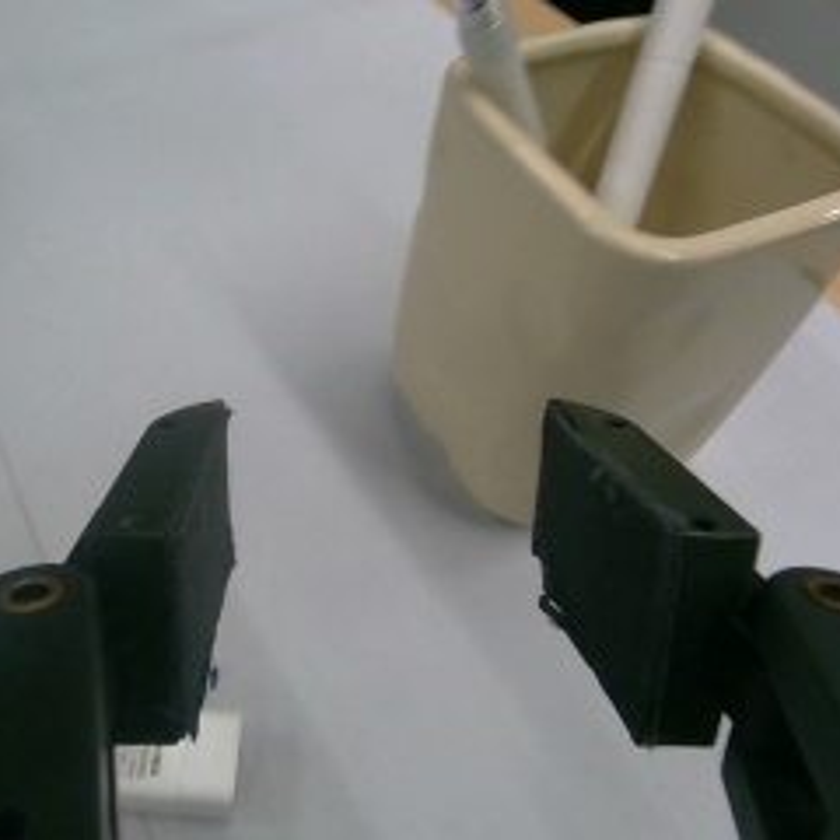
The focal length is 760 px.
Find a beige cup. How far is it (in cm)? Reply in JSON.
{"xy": [561, 306], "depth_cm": 15.8}
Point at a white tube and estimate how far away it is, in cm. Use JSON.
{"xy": [670, 43], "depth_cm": 18.3}
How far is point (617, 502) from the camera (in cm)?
8.0
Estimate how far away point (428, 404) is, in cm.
22.9
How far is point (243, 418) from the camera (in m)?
0.244
